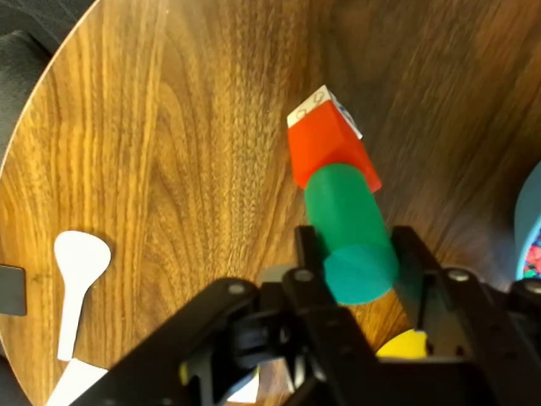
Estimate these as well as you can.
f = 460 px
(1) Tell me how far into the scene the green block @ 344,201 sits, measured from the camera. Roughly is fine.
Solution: Approx. 7 in.
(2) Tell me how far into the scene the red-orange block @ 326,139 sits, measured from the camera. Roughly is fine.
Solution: Approx. 8 in.
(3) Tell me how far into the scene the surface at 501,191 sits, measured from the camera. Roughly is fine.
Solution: Approx. 12 in.
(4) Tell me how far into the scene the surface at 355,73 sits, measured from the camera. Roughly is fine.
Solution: Approx. 11 in.
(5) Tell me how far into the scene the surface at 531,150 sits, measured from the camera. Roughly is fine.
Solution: Approx. 12 in.
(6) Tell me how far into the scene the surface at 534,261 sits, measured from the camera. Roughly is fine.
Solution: Approx. 12 in.
